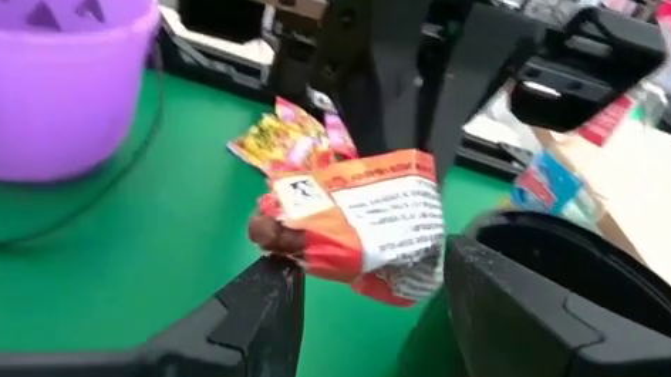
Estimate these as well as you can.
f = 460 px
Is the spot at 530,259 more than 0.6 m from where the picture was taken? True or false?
false
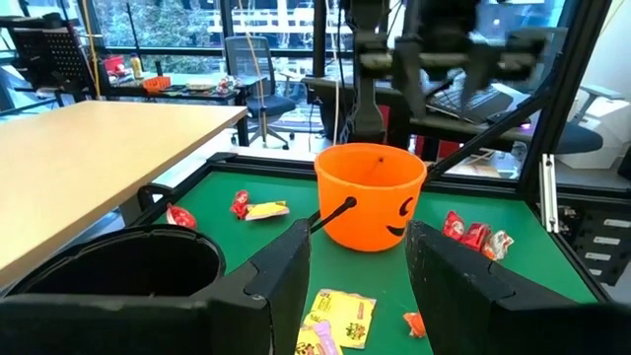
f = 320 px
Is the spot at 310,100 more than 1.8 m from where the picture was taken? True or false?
false
